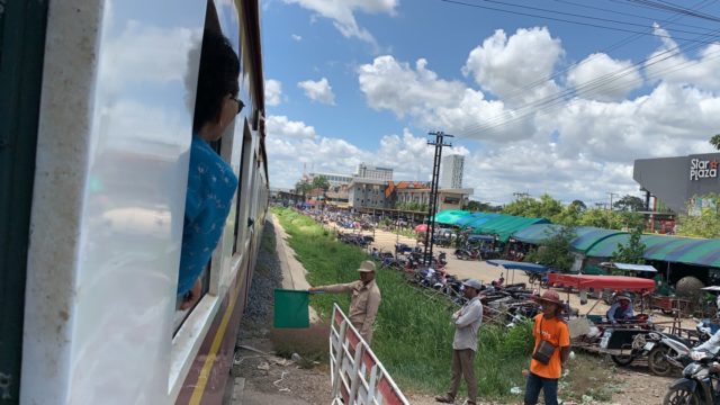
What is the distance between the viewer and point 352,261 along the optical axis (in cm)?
2017

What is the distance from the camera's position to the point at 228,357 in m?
4.26

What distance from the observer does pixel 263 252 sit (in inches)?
767

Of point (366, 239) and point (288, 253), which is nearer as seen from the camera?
point (288, 253)

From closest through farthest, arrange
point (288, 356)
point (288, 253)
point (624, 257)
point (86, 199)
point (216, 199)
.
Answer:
point (86, 199)
point (216, 199)
point (288, 356)
point (624, 257)
point (288, 253)

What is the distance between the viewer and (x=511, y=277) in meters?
27.9

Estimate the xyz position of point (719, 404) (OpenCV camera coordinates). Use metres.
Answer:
(4.52, 2.54, 6.71)

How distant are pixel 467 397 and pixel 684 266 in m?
17.9

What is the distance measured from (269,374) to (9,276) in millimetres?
6645

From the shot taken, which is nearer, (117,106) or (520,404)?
(117,106)

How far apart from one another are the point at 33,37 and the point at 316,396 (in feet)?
20.1

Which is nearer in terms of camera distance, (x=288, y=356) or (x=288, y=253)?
(x=288, y=356)

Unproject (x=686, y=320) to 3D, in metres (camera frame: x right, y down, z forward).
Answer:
(10.31, 3.71, 16.83)

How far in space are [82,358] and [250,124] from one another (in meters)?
3.19

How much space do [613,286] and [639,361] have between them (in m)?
1.62

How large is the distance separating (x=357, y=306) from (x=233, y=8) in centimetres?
431

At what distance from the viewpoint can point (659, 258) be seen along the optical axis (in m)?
19.5

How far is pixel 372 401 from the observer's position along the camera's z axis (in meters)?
3.15

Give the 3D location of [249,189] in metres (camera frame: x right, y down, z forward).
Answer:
(-0.91, -0.11, 4.39)

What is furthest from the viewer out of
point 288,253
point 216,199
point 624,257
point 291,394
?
point 288,253

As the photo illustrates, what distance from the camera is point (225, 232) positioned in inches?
98.0

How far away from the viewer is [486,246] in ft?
124

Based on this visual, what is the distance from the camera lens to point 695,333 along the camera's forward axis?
1169cm
